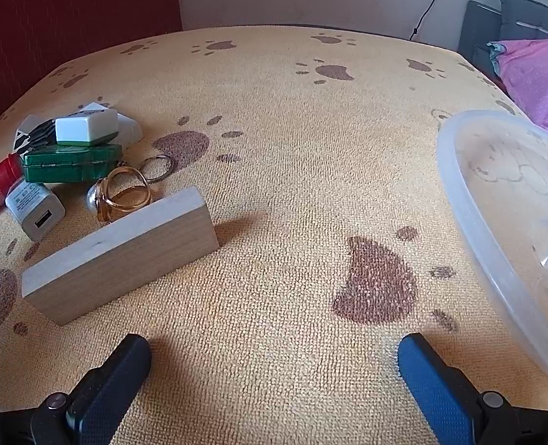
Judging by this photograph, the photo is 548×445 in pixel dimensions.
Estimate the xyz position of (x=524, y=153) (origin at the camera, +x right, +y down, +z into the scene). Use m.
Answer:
(0.229, -0.070, 0.200)

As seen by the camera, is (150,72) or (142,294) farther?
(150,72)

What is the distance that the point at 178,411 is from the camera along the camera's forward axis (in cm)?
9.0

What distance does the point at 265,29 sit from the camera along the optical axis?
0.398 m

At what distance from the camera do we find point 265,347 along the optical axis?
10.7cm

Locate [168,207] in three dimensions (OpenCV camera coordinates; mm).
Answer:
(-42, -6, 115)

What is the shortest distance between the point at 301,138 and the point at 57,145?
0.553 feet

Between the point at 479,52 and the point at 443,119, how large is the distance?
1.527 metres

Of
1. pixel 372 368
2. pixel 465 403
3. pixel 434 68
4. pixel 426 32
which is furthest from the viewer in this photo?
pixel 426 32

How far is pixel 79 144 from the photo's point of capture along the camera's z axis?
0.523 ft

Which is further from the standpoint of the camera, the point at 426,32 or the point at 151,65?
the point at 426,32

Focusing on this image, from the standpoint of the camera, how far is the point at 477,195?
0.535 feet

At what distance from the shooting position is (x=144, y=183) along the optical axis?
156 mm

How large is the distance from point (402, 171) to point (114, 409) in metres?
0.188

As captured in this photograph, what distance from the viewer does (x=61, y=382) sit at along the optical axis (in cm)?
9.2

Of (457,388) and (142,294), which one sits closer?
(457,388)

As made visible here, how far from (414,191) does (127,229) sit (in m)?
0.151

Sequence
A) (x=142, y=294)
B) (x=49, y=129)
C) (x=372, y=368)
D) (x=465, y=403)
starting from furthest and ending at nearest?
(x=49, y=129), (x=142, y=294), (x=372, y=368), (x=465, y=403)

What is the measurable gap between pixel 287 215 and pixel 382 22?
1.647 meters

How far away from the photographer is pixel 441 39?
1.260m

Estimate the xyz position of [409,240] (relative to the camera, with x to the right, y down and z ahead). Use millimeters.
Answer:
(67, 8, 140)

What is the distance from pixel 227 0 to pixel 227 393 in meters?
1.687

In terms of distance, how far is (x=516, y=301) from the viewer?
8.0 centimetres
